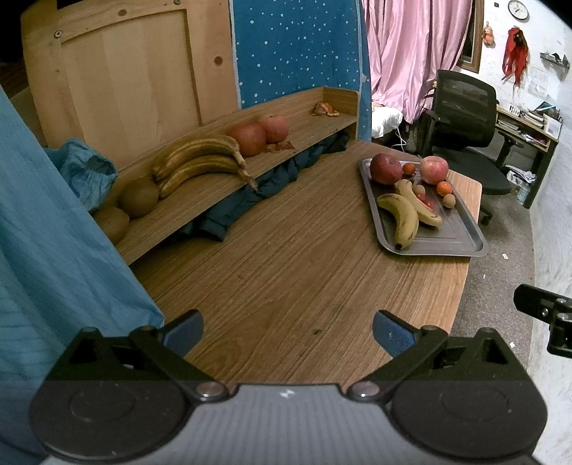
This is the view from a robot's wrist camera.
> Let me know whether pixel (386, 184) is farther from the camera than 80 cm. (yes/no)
no
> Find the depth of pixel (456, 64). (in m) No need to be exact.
1.60 m
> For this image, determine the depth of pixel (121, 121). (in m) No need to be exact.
0.31 m
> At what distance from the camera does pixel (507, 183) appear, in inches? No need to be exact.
44 in
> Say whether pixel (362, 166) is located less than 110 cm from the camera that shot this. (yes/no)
yes
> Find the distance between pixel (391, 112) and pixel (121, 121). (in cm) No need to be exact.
214 cm
